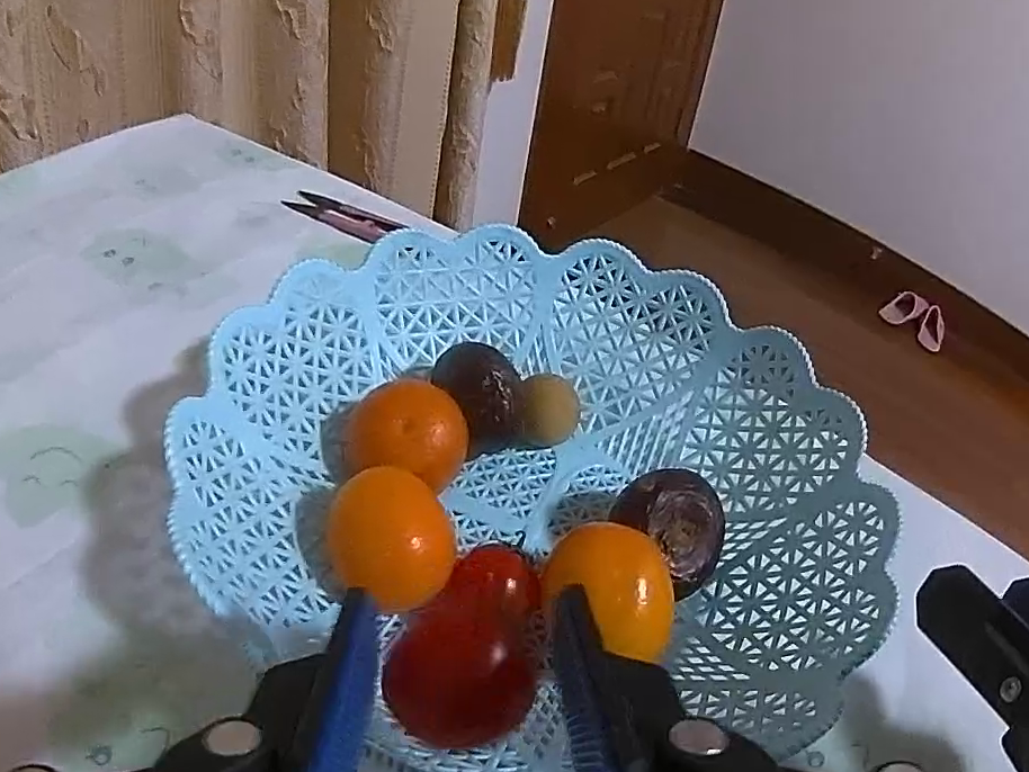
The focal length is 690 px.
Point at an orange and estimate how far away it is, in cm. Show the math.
Pixel: (625, 579)
Edges: (554, 549), (671, 619)
Size in pixels = √((671 − 554)² + (619 − 549)²) = 136 px
Actual size ≈ 3.7 cm
Depth = focal length × actual size ÷ size in pixels = 690 × 3.7 ÷ 136 = 18.8 cm
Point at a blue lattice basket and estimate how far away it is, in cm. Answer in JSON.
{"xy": [799, 599], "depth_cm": 18.5}
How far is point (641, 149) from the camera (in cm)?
193.6
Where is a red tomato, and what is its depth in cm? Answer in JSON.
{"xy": [462, 670], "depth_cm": 10.3}
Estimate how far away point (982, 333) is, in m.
1.825
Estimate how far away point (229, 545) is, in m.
0.166
